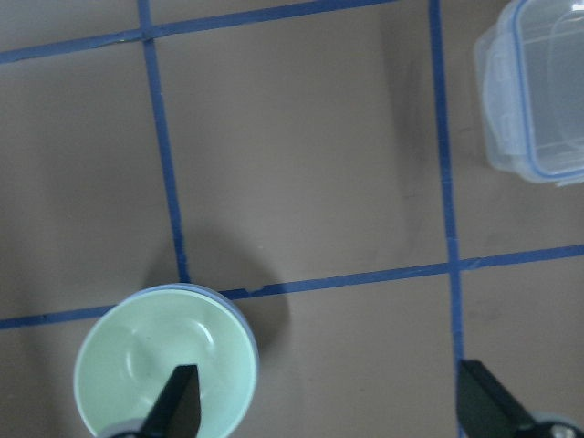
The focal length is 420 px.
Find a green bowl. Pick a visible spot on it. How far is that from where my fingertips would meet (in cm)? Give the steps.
Where the fingertips would meet: at (325, 371), depth ~ 16.0 cm
Green bowl: at (169, 326), depth ~ 39.2 cm
Ahead = object depth - fingertip depth = 39.2 - 16.0 = 23.2 cm
Right of the fingertips ~ -12.7 cm
Down from the fingertips ~ 4.1 cm
Straight-line distance = sqrt(ahead**2 + right**2 + down**2) = sqrt(23.2**2 + (-12.7)**2 + 4.1**2) = 26.8 cm
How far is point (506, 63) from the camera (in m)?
0.294
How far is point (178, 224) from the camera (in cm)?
38.9
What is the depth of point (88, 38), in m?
0.368
